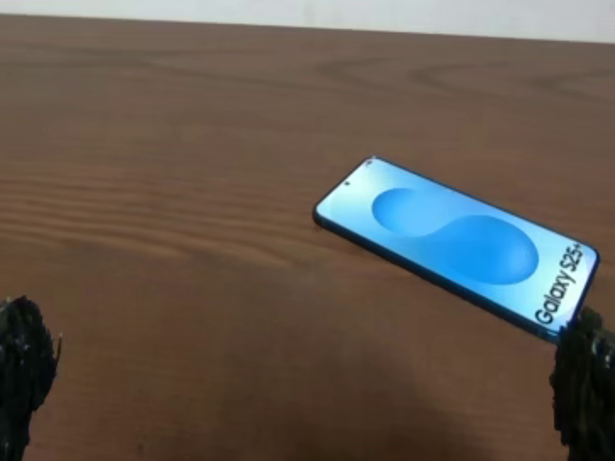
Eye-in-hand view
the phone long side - 15.8 cm
